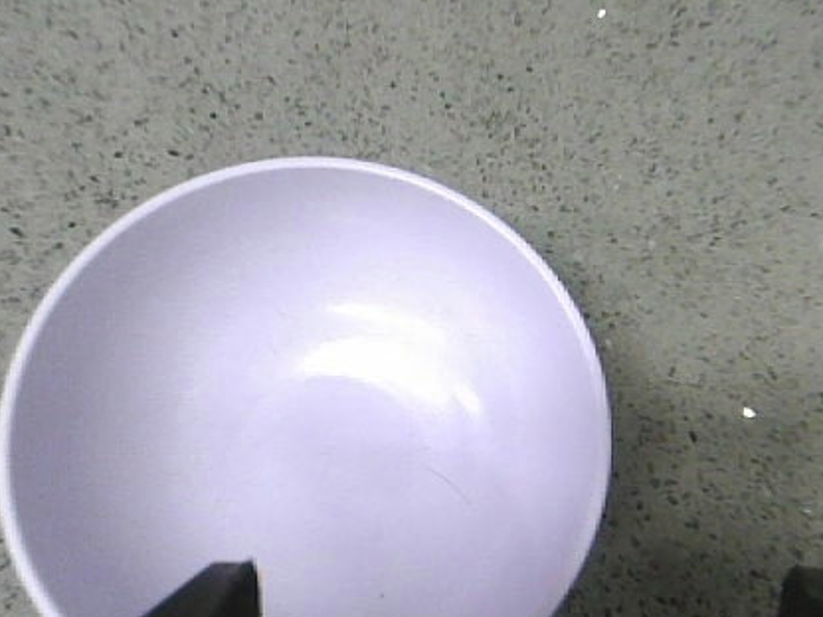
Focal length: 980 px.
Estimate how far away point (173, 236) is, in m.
0.235
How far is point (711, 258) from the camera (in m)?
0.312
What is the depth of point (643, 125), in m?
0.324
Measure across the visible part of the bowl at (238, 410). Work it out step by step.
Real size ≈ 13.3 cm
Edges: (35, 314), (579, 571)
Size in the image = √((579 − 35)² + (571 − 314)²) = 602 px
